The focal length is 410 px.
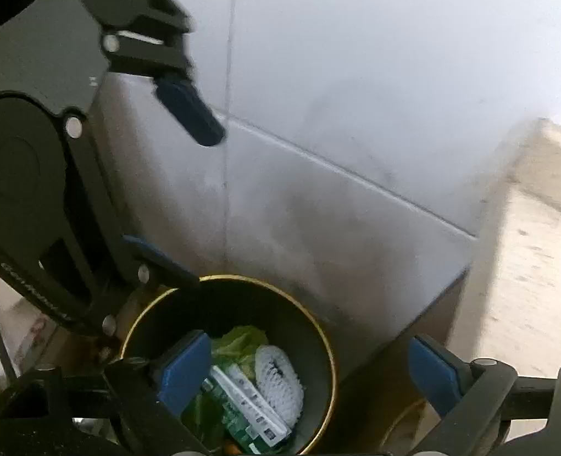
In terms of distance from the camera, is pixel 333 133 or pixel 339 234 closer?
pixel 333 133

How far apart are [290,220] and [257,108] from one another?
12.5 cm

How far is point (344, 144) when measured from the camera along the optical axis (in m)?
0.308

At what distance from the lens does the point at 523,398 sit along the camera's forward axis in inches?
3.01

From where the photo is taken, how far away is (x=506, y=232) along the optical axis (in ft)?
0.725

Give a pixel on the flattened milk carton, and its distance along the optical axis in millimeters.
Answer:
[248,396], 477 millimeters

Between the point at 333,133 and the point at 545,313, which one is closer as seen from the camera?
the point at 545,313

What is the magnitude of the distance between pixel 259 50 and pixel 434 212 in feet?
0.605

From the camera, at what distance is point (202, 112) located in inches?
6.99

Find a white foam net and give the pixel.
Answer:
(281, 377)

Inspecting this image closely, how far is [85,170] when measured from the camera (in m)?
0.103

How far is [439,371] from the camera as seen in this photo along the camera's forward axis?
0.335ft

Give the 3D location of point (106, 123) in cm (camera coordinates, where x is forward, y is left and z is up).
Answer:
(43.4, 20.1, 12.1)

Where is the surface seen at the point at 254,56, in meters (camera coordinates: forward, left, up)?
(0.287, 0.021, 0.128)

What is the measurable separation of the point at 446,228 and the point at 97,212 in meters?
0.279

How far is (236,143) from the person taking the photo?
0.365 m

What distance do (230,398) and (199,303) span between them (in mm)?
122

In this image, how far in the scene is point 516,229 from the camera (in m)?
0.223

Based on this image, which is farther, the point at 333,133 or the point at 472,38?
the point at 333,133
